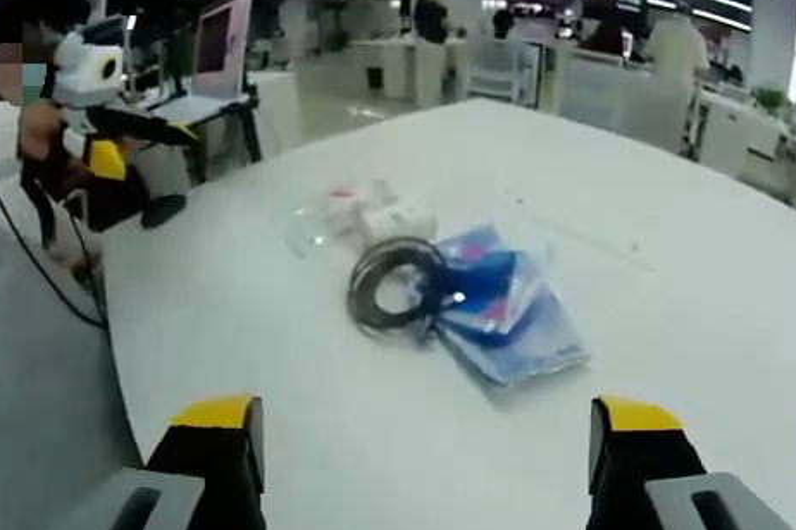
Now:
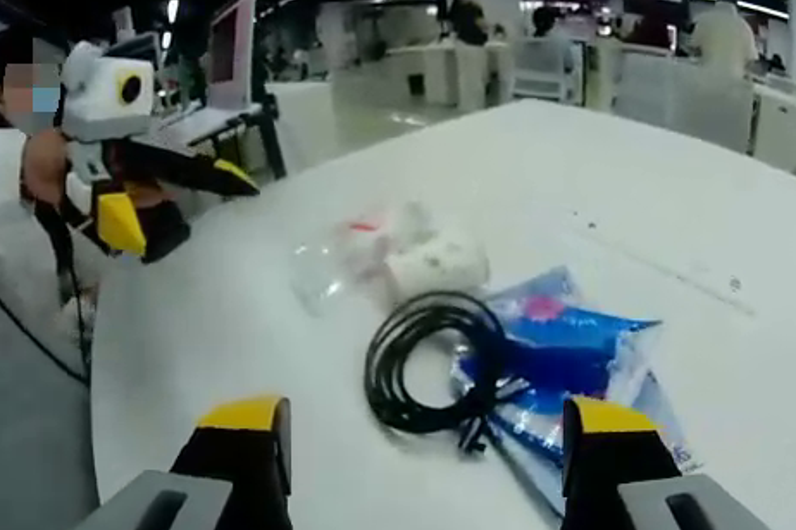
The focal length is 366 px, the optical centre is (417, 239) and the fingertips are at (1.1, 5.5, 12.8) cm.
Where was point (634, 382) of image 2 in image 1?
[532, 288]
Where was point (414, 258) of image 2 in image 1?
[382, 215]
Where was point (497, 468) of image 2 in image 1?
[442, 354]
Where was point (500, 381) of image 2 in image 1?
[444, 294]
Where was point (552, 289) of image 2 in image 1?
[481, 238]
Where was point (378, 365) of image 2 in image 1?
[356, 290]
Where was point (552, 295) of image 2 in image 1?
[480, 241]
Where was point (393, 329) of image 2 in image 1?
[366, 266]
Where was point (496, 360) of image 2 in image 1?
[440, 280]
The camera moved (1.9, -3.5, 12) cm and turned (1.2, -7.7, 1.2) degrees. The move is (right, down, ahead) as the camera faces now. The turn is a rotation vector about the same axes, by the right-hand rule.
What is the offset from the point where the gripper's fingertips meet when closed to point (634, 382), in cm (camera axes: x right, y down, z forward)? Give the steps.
Same point in image 1: (532, 288)
Lens distortion: too large to triangulate
Depth by eye ~ 16.6 cm
Right of the camera ~ 12.1 cm
Down from the camera ~ 8.0 cm
Offset = (right, down, depth) - fingertips = (12.1, 8.0, 16.6) - (1.1, 5.5, 12.8) = (11.0, 2.5, 3.8) cm
Between the fingers? no
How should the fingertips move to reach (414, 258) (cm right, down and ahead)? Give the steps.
Same point in image 1: (382, 215)
Lens distortion: small
Corrected for the turn = (382, 215) rotated by (-1.2, 7.7, -1.2) degrees = (431, 223)
Shift in y = 223 - 258 = -35 px
Pixels from centre = 223 - 239 = -16 px
Depth = (focal length * move down - pixels from centre * move ahead) / shift = (366 * (-3.5) - (-16) * 12) / (-35) = (-1281 - (-192)) / (-35) = -1089 / (-35) = 31.1 cm
Right of the camera = (x - centre x) * depth / focal length = (414 - 417) * 31.1 / 366 = -0.3 cm
Down from the camera = (y - centre y) * depth / focal length = (258 - 239) * 31.1 / 366 = 1.6 cm
Offset = (right, down, depth) - fingertips = (-0.3, 1.6, 31.1) - (1.1, 5.5, 12.8) = (-1.4, -3.9, 18.3) cm
Between the fingers? no
